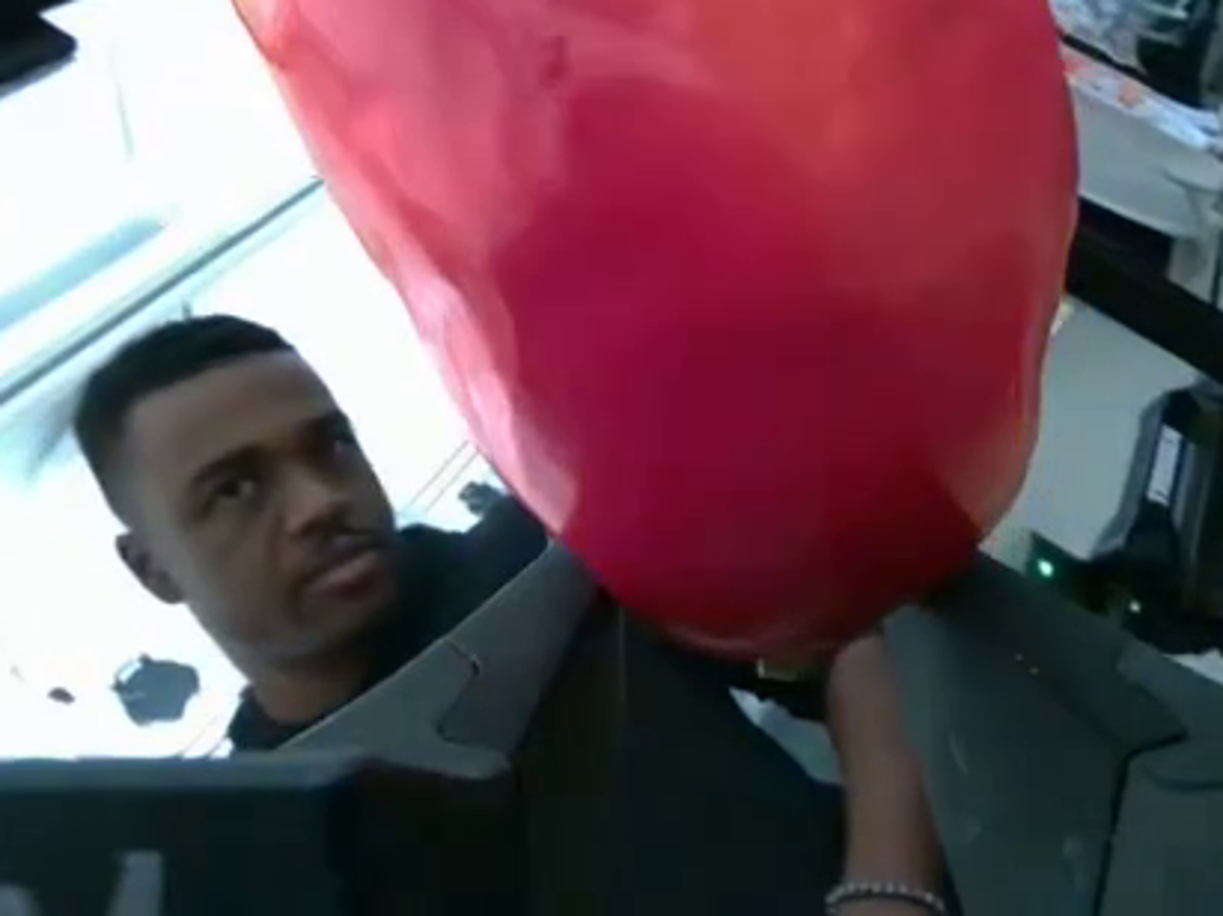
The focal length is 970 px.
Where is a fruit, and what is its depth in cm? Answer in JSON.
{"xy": [682, 200], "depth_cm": 6.6}
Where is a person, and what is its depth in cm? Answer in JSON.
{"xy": [266, 545], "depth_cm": 60.5}
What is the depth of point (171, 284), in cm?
280.7
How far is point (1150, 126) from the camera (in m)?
5.203
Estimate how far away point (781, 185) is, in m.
0.065
